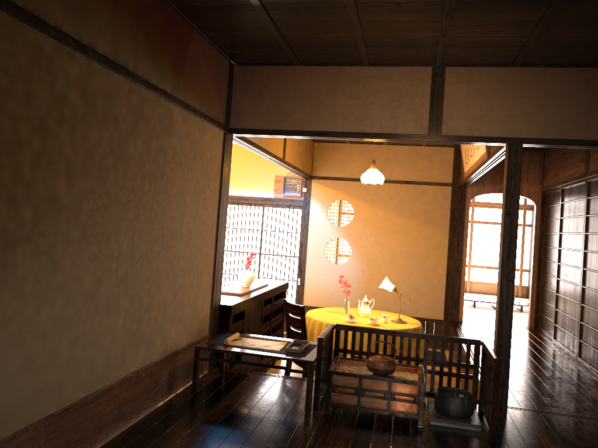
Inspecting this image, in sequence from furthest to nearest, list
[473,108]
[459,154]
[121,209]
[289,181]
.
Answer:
[289,181], [459,154], [473,108], [121,209]

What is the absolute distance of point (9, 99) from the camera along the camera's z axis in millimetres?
2032

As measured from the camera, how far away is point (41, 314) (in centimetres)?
229

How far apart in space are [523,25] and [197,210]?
8.34 ft

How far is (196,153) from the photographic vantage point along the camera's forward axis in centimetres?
382

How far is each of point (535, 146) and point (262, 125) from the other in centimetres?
218

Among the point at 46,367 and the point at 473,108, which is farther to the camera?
the point at 473,108

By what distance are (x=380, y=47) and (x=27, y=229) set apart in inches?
106

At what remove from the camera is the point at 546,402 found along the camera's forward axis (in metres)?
4.10

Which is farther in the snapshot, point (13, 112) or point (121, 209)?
point (121, 209)

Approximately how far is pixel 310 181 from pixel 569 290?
3.93m

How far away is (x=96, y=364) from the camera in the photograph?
2.72 m

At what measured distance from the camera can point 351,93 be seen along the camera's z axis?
4.22m

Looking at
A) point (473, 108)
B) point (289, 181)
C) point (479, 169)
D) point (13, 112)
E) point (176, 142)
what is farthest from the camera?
point (289, 181)

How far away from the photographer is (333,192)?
321 inches

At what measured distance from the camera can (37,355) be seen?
228 cm

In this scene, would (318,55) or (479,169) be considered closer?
(318,55)

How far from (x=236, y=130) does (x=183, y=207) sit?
3.39 feet

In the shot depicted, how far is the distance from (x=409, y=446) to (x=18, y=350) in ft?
7.24

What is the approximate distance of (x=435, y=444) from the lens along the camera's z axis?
313 centimetres

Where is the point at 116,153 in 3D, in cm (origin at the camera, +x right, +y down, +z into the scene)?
(-98, -30, 279)

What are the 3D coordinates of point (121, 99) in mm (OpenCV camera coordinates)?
(-961, -593, 2799)

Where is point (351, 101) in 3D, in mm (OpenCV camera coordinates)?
(426, -880, 4220)
